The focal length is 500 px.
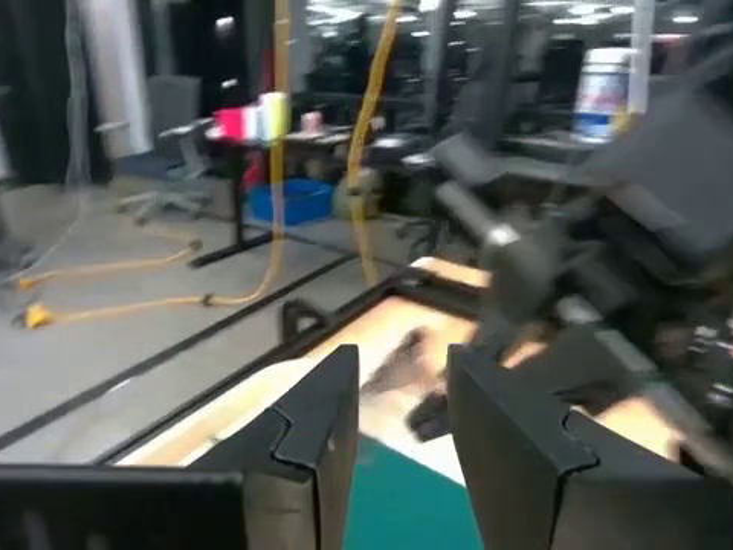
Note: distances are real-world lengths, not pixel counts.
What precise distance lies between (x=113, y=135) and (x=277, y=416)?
5.021 meters

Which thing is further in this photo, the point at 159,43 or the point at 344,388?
the point at 159,43

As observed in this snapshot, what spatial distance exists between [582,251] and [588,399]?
0.189 feet

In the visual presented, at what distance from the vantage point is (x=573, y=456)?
61mm

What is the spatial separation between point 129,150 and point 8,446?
138.20 inches

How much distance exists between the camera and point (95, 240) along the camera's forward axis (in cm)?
343.2

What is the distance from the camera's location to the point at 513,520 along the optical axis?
71 mm

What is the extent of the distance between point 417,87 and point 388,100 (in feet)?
0.752

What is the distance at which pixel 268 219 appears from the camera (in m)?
3.721

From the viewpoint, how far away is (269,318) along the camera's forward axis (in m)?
2.497

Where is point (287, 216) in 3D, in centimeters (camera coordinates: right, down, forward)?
(-60.4, -44.7, 374.8)

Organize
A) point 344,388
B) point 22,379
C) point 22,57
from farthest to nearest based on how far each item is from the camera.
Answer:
point 22,57 > point 22,379 > point 344,388

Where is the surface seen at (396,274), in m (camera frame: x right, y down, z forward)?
(0.047, -0.001, 0.806)

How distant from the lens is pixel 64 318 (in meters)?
2.402

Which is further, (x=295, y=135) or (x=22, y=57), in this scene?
(x=22, y=57)

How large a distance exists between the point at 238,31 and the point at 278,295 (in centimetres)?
241.9

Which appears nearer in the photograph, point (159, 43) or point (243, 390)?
point (243, 390)

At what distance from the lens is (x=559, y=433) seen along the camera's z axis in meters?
0.067

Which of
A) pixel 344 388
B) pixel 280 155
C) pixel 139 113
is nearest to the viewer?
pixel 344 388

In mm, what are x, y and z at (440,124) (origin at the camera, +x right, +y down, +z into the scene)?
(500, -1028, 3413)

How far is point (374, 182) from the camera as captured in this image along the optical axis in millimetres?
3875

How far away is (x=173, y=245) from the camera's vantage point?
340.2 centimetres

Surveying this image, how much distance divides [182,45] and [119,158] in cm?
114.1
